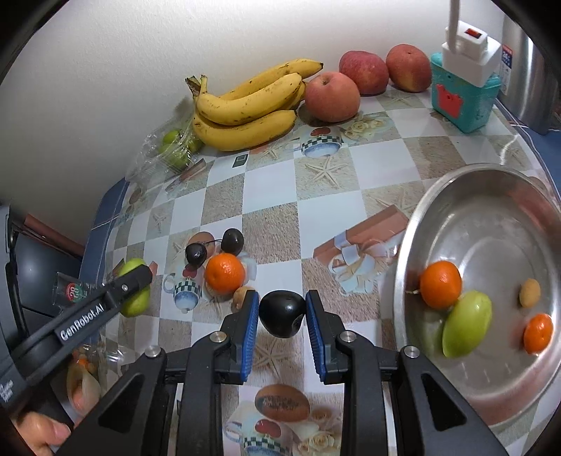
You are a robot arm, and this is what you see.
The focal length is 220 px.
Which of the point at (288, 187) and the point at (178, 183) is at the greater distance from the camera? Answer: The point at (178, 183)
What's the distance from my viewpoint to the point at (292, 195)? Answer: 22.6 centimetres
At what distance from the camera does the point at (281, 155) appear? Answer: 25.6 centimetres
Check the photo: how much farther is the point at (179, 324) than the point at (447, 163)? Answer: 6.2 centimetres
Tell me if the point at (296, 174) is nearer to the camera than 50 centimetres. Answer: Yes
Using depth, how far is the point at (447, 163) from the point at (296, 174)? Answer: 17.5 centimetres
